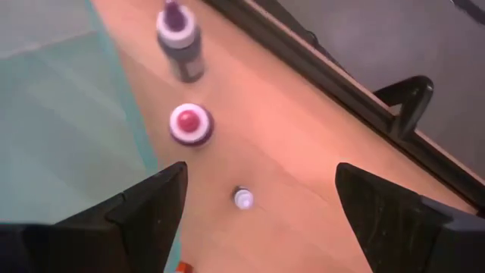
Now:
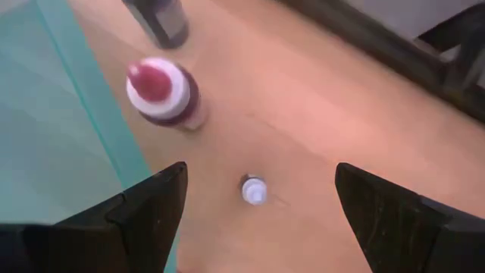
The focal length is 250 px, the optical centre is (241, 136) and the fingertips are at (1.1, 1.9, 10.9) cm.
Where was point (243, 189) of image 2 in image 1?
[235, 197]
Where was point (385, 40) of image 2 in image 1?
[350, 94]
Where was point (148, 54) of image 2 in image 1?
[173, 86]
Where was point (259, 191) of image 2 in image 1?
[247, 199]
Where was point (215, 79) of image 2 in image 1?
[221, 109]
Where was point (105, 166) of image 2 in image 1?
[136, 175]
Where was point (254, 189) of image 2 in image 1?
[244, 197]
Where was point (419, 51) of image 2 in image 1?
[374, 104]
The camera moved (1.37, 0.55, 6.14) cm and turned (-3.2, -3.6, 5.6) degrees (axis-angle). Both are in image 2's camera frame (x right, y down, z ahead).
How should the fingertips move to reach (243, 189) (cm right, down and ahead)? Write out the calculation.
Match in image 1: (235, 197)
Lens distortion: small
Without the rotation = (235, 197) rotated by (3.2, 3.6, -5.6) degrees = (256, 182)
Parallax in x = 256 - 243 = 13 px
Pixels from centre = 256 - 241 = 15 px
Depth = (focal length * move right - pixels from centre * move ahead) / parallax = (250 * 1.37 - 15 * 6.14) / 13 = (342.5 - 92.1) / 13 = 250.4 / 13 = 19.3 cm
Right of the camera = (x - centre x) * depth / focal length = (243 - 241) * 19.3 / 250 = 0.2 cm
Down from the camera = (y - centre y) * depth / focal length = (189 - 136) * 19.3 / 250 = 4.1 cm
Offset = (right, down, depth) - fingertips = (0.2, 4.1, 19.3) - (1.1, 1.9, 10.9) = (-0.9, 2.2, 8.4) cm
Would closing now pinch that exact spot? no
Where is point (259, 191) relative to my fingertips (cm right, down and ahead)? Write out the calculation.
Match in image 1: (247, 199)
Lens distortion: small
Without the rotation = (247, 199) rotated by (3.2, 3.6, -5.6) degrees = (268, 183)
Parallax in x = 268 - 259 = 9 px, too small to triangulate
Depth by eye: about 17.7 cm
Right of the camera = (x - centre x) * depth / focal length = (259 - 241) * 17.7 / 250 = 1.3 cm
Down from the camera = (y - centre y) * depth / focal length = (191 - 136) * 17.7 / 250 = 3.9 cm
Offset = (right, down, depth) - fingertips = (1.3, 3.9, 17.7) - (1.1, 1.9, 10.9) = (0.2, 2.0, 6.8) cm
Would closing now pinch that exact spot? no
